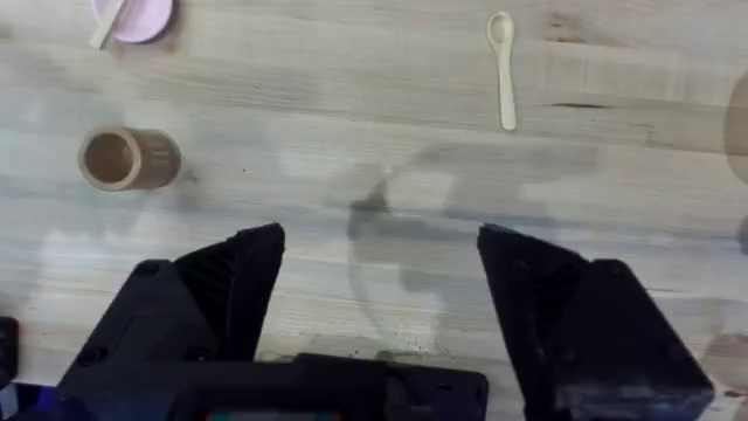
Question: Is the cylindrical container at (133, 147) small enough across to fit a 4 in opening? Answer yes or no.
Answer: yes

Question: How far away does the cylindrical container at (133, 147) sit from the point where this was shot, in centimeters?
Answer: 37.3 cm

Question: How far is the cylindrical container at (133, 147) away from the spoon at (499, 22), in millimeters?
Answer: 354 mm

